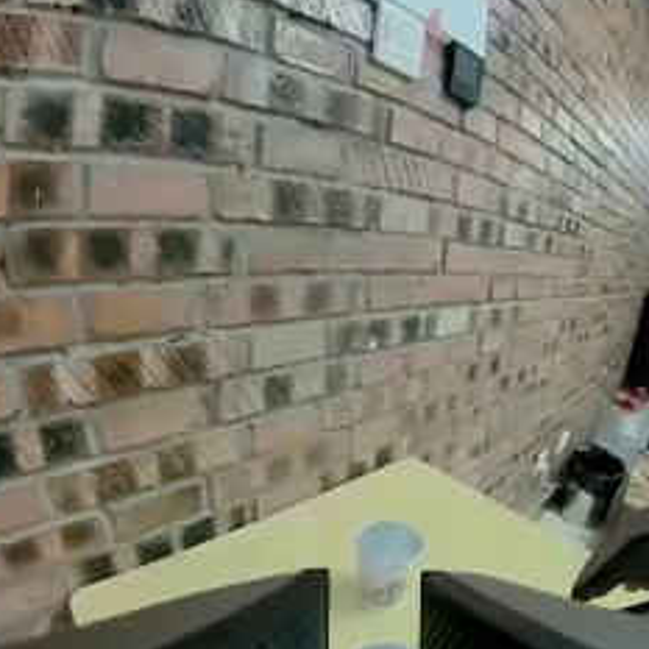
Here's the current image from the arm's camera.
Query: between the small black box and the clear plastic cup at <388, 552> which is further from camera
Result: small black box
